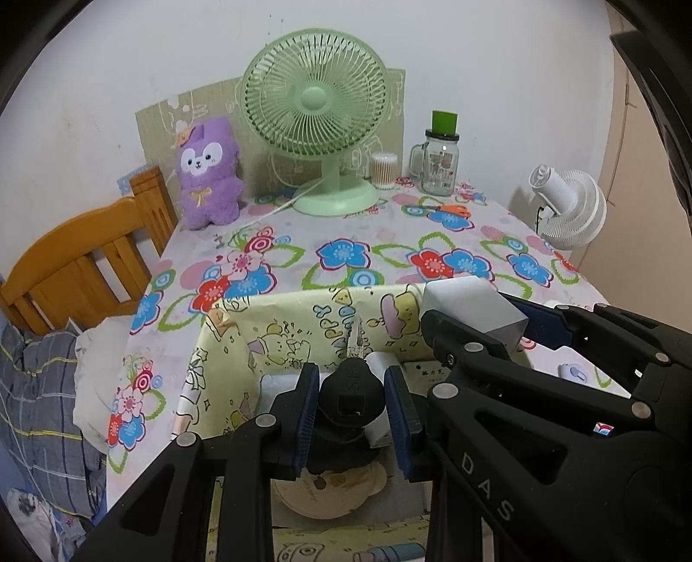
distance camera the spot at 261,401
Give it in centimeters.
20.5 cm

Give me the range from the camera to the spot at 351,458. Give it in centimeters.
15.5 cm

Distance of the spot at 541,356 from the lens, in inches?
9.1 in

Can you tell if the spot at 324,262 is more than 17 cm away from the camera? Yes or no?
yes

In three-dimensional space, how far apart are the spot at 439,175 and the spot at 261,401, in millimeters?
515 mm

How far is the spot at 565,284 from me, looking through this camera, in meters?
0.312 m

